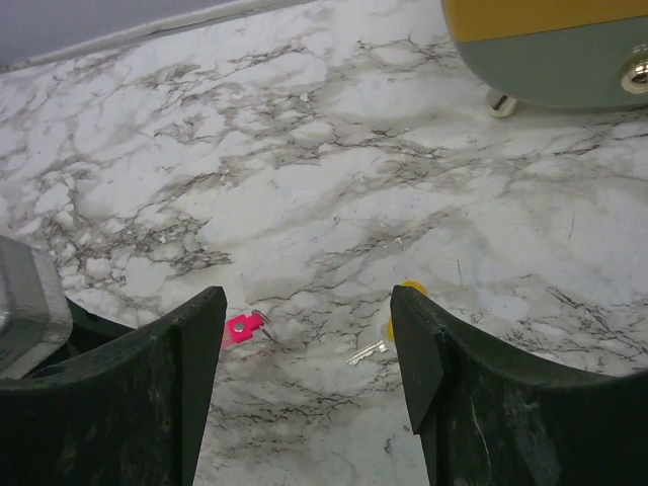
**If we only count the gripper's forward direction, how far is the cylinder seen at x=547, y=50 from the fingertips?
A. 6.5 inches
B. 0.7 inches
C. 3.0 inches
D. 1.4 inches**
A. 6.5 inches

**The gripper must shift which way to line up with the cylinder seen at x=547, y=50, left or right?
A. left
B. right**
B. right

